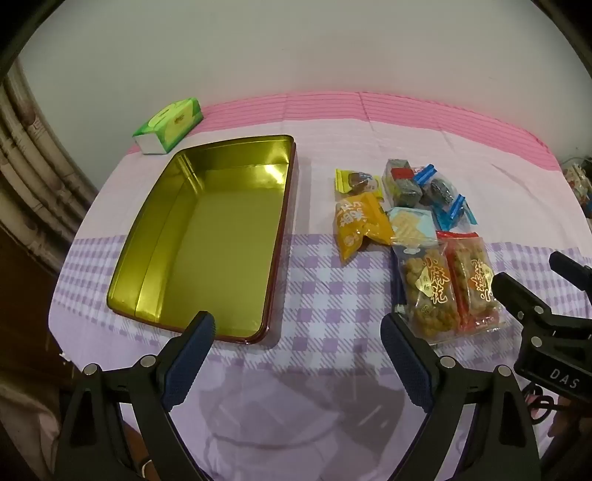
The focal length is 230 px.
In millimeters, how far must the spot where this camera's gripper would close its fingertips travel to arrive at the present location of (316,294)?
72

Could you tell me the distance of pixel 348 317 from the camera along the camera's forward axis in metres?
0.186

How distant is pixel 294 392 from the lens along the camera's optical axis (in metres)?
0.158

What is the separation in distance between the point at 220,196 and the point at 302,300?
0.172 metres

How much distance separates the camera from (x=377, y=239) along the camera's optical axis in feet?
0.662

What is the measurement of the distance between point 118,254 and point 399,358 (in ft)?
1.137

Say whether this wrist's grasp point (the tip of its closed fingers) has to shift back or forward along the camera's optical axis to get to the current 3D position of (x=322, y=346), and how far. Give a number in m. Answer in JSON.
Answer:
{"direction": "forward", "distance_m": 0.046}

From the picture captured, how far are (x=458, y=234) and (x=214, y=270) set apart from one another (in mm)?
269

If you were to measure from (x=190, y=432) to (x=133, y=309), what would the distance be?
5.72 inches

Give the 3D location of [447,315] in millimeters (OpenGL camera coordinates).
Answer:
(120, -52, -146)

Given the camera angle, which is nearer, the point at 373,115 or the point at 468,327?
the point at 468,327

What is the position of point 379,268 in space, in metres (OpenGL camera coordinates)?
(0.079, -0.017, -0.205)

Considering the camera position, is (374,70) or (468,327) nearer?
(468,327)

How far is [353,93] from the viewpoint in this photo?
15.77 inches

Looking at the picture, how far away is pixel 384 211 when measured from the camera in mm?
238

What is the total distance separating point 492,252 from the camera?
19.5 cm

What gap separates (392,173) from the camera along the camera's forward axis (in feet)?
0.744

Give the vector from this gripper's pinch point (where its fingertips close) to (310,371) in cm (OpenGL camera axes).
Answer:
(1.2, -6.4, -3.6)

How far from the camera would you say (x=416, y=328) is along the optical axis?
15.5cm

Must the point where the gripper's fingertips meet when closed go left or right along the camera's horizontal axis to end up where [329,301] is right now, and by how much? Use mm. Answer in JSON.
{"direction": "right", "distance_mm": 29}

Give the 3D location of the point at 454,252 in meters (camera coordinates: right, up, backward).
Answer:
(0.148, -0.003, -0.176)

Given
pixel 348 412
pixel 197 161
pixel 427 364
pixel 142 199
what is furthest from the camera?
pixel 142 199

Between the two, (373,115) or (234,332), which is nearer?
(234,332)

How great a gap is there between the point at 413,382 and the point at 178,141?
0.500 metres

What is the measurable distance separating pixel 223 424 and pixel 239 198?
0.247 metres

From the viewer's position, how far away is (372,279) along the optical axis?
7.90 inches

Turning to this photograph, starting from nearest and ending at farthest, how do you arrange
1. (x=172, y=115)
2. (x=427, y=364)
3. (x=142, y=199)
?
(x=427, y=364) → (x=142, y=199) → (x=172, y=115)
